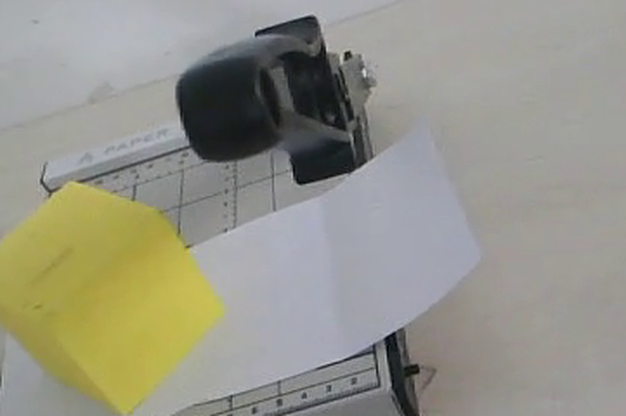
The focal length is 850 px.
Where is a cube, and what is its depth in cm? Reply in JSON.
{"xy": [92, 283], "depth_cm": 31.8}
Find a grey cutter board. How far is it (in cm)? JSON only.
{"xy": [335, 409], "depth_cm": 32.1}
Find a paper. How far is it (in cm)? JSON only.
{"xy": [328, 274], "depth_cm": 36.8}
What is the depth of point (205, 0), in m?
0.58
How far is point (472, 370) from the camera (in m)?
0.36
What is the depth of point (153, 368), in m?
0.35
